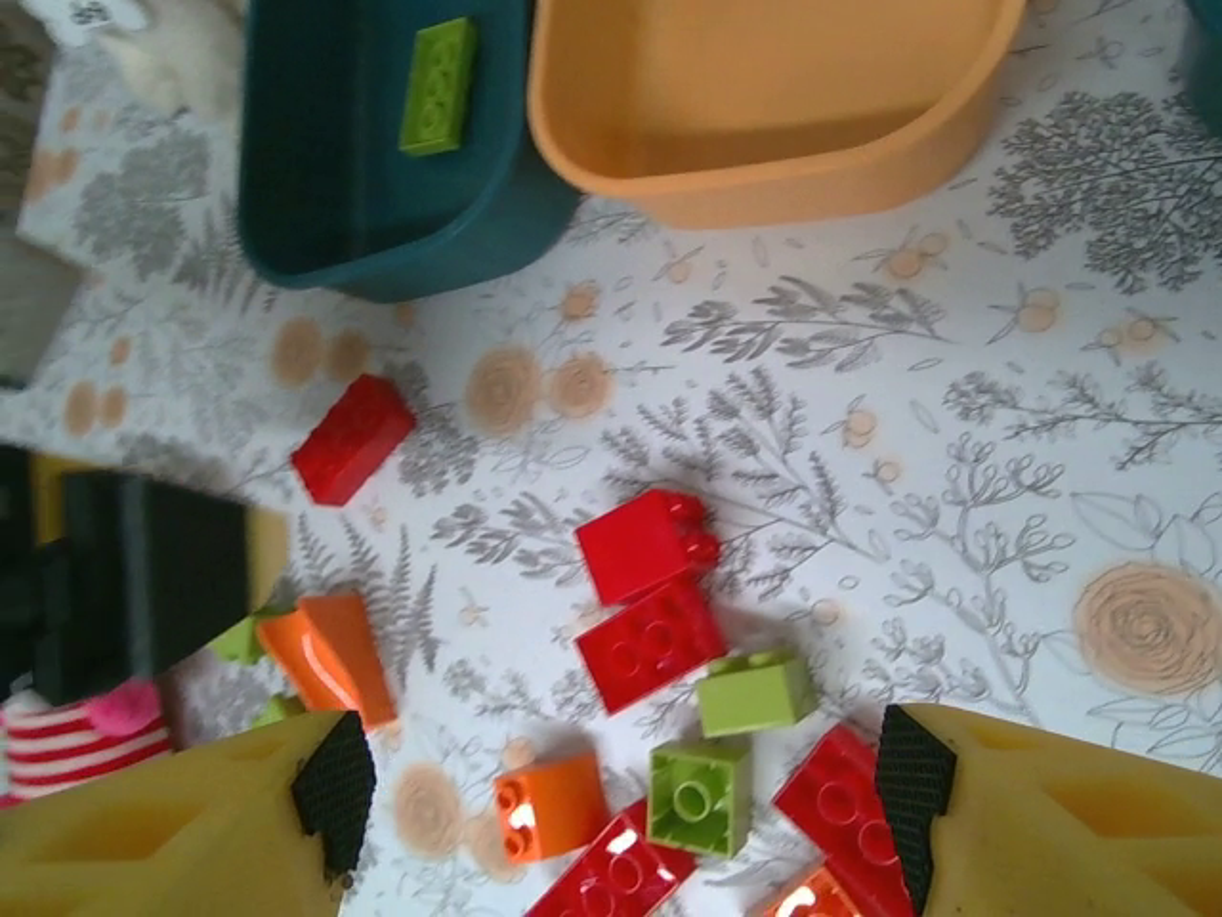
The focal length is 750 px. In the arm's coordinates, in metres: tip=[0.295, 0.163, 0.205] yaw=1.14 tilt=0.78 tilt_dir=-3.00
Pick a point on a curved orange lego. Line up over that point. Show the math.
Curved orange lego: at (319, 640)
Spot straight below the gripper: (878, 652)
Offset right in the picture ≈ -0.238 m
Offset up in the picture ≈ 0.003 m
Picture right, in the arm's axes = (cos(yaw), sin(yaw)) = (cos(1.14), sin(1.14)) = (0.418, 0.909)
Picture up, in the arm's axes = (-sin(yaw), cos(yaw)) = (-0.909, 0.418)
Move = offset right · picture right + offset up · picture up = -0.238 · (0.418, 0.909) + 0.003 · (-0.909, 0.418) = (-0.102, -0.215) m
Target = tip + move = (0.295, 0.163) + (-0.102, -0.215) = (0.193, -0.052) m
Distance to move = √((-0.102)² + (-0.215)²) = 0.238 m
Lined up to begin with (within 0.02 m)? 0.238 ≥ 0.02, so no
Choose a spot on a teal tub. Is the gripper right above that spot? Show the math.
Teal tub: at (358, 218)
Spot straight below the gripper: (878, 652)
Offset right in the picture ≈ -0.246 m
Offset up in the picture ≈ 0.222 m
Picture right, in the arm's axes = (cos(yaw), sin(yaw)) = (cos(1.14), sin(1.14)) = (0.418, 0.909)
Picture up, in the arm's axes = (-sin(yaw), cos(yaw)) = (-0.909, 0.418)
Move = offset right · picture right + offset up · picture up = -0.246 · (0.418, 0.909) + 0.222 · (-0.909, 0.418) = (-0.305, -0.131) m
Target = tip + move = (0.295, 0.163) + (-0.305, -0.131) = (-0.010, 0.032) m
Distance to move = √((-0.305)² + (-0.131)²) = 0.332 m
Lined up (within 0.02 m)? 0.332 ≥ 0.02, so no
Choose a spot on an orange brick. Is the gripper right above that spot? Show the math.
Orange brick: at (548, 803)
Spot straight below the gripper: (878, 652)
Offset right in the picture ≈ -0.120 m
Offset up in the picture ≈ -0.056 m
Picture right, in the arm's axes = (cos(yaw), sin(yaw)) = (cos(1.14), sin(1.14)) = (0.418, 0.909)
Picture up, in the arm's axes = (-sin(yaw), cos(yaw)) = (-0.909, 0.418)
Move = offset right · picture right + offset up · picture up = -0.120 · (0.418, 0.909) + (-0.056) · (-0.909, 0.418) = (0.001, -0.132) m
Target = tip + move = (0.295, 0.163) + (0.001, -0.132) = (0.296, 0.031) m
Distance to move = √(0.001² + (-0.132)²) = 0.132 m
Lined up (within 0.02 m)? 0.132 ≥ 0.02, so no
